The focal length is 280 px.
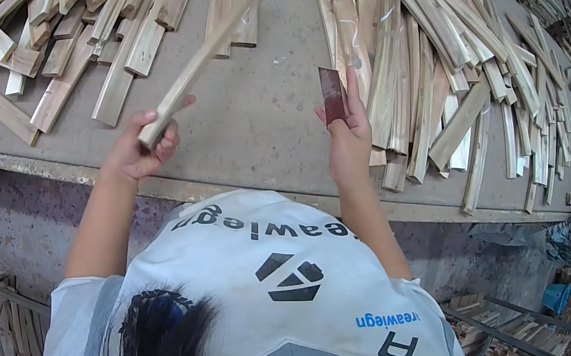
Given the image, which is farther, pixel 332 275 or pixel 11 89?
pixel 11 89

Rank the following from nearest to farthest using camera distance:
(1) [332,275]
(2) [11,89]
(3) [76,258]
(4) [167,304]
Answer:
(4) [167,304]
(1) [332,275]
(3) [76,258]
(2) [11,89]

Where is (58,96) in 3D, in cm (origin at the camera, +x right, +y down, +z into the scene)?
(-42.4, -15.7, 39.3)

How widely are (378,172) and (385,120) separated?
124 millimetres

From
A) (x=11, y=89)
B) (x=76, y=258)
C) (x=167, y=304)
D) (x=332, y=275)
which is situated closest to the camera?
(x=167, y=304)

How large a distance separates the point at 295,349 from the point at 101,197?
1.032 feet

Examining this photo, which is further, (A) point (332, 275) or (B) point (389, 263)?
(B) point (389, 263)

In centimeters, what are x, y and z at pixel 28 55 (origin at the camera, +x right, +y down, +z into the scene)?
(-47.1, -23.5, 32.6)

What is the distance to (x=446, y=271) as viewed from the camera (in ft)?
5.66

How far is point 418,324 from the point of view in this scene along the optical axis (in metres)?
0.22

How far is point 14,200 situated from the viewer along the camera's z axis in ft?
3.36

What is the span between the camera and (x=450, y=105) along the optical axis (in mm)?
586

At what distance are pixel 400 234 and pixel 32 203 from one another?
207.9 cm

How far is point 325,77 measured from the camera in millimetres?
380

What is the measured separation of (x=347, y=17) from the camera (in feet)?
1.68

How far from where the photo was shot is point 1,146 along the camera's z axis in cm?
37.5

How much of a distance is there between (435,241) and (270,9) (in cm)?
169.8

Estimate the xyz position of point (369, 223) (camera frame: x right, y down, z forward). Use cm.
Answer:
(11.7, 6.2, 37.7)

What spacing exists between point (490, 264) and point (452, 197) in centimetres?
221.8

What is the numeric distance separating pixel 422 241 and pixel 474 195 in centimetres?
108.7

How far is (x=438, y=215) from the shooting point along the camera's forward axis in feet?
2.07

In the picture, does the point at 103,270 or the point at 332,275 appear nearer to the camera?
the point at 332,275

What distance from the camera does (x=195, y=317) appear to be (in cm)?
18.2
